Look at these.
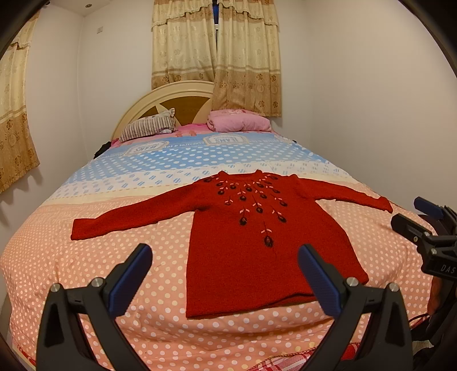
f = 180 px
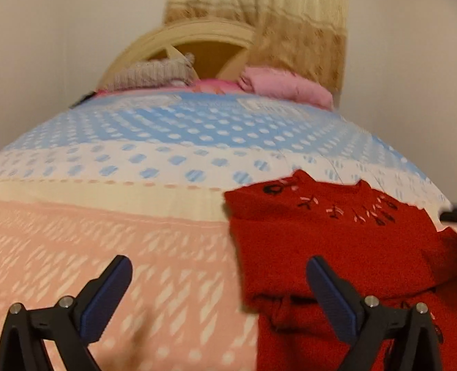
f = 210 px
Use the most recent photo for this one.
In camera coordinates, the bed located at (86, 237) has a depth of 8 inches.
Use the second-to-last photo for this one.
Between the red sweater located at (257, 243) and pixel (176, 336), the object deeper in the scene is the red sweater located at (257, 243).
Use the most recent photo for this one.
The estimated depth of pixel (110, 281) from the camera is 3 inches.
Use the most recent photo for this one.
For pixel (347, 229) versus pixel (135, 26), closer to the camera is pixel (347, 229).
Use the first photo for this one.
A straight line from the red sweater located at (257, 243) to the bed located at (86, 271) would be 15 inches long.
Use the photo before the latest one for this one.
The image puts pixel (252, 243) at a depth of 14 inches.
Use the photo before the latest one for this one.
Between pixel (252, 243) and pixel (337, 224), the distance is 9 inches.
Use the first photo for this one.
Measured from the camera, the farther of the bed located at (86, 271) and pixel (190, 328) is the bed located at (86, 271).
